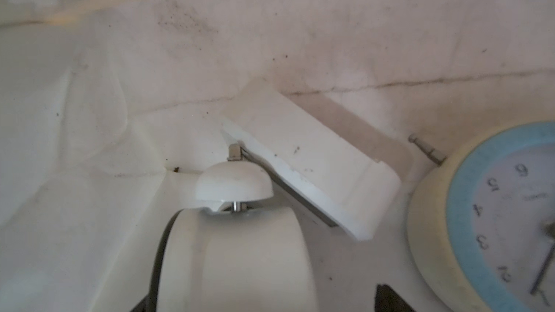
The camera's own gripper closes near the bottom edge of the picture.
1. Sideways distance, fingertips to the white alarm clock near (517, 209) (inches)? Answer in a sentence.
The lateral offset of the white alarm clock near (517, 209) from the gripper fingertips is 3.8 in to the right.
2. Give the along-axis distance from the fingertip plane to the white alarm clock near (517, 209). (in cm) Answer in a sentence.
To be level with the white alarm clock near (517, 209), the gripper must still advance 1.5 cm.
